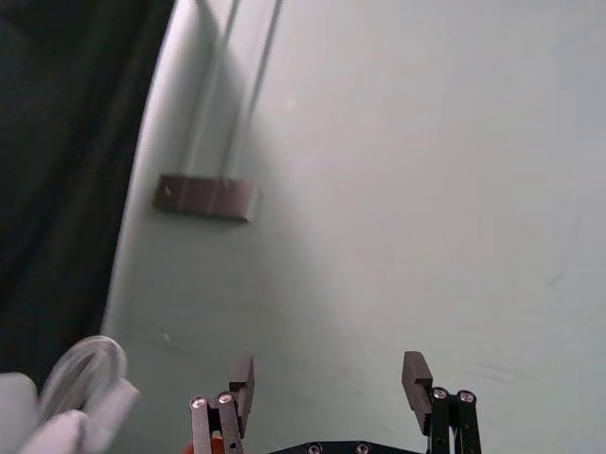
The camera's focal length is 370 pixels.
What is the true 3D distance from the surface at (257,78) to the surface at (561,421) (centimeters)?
93.4 centimeters.
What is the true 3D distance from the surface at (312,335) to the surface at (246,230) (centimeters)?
27.5 centimeters.
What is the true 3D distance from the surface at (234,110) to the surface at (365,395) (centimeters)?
72.8 centimeters.
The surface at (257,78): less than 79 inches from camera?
Yes.
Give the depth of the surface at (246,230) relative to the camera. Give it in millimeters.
844 millimeters.
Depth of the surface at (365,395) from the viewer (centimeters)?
68.1 centimeters.
